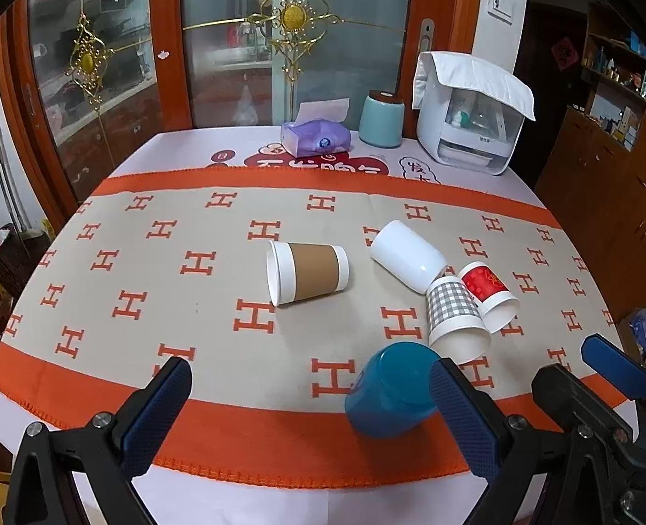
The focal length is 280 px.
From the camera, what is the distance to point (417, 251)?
340mm

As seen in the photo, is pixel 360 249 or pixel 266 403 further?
pixel 360 249

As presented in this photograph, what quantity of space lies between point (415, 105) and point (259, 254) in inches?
24.47

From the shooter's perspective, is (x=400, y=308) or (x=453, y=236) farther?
(x=453, y=236)

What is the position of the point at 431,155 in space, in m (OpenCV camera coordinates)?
(0.281, -0.278, 0.657)

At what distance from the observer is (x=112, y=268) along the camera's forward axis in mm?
340

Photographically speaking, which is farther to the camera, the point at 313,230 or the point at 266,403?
the point at 313,230

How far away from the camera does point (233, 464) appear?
0.660ft

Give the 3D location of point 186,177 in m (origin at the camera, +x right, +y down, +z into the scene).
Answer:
(-0.276, -0.178, 0.515)

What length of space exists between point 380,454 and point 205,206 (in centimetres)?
44.2

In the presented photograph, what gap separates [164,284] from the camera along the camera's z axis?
0.33 meters

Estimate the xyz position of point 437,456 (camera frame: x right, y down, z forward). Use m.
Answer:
(0.118, 0.190, 0.218)

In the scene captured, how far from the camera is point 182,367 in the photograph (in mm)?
97

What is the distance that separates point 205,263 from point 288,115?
58.7 centimetres

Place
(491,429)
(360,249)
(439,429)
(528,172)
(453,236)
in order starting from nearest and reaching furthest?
(491,429), (439,429), (360,249), (453,236), (528,172)

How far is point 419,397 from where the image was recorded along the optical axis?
0.563 ft

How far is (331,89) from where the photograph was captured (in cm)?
69.8

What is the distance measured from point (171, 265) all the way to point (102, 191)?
353mm

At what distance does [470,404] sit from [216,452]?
23.6cm

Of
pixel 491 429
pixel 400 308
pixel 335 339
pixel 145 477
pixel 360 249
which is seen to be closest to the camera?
pixel 491 429

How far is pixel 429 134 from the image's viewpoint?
0.63 meters

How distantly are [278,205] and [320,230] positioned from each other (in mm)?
92

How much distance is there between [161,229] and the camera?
405mm
